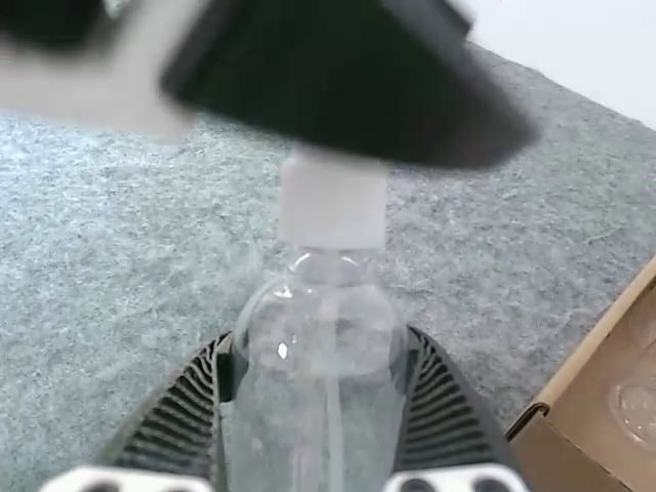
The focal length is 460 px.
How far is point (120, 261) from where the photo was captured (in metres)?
0.27

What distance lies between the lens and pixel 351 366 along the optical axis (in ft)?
0.39

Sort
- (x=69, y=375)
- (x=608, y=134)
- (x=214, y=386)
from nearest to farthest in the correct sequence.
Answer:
(x=214, y=386) < (x=69, y=375) < (x=608, y=134)

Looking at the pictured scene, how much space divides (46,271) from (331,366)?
0.704 feet

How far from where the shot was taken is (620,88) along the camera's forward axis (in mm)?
473

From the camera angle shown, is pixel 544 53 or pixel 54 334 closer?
pixel 54 334

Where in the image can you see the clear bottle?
[313,328]

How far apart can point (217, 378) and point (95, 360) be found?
14.9 cm

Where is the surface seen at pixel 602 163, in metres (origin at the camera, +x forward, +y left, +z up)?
(0.406, -0.231, 0.073)

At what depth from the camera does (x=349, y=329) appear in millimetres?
116

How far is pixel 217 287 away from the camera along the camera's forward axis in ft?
0.85

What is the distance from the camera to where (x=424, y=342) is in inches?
4.74

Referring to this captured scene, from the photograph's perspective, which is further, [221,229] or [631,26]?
[631,26]

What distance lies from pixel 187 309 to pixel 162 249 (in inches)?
1.78

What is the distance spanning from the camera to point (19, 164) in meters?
0.31

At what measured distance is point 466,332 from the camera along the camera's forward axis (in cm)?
28.2

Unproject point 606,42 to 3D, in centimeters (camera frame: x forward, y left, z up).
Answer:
(46.4, -27.0, 20.5)

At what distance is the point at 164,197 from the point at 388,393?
0.23m
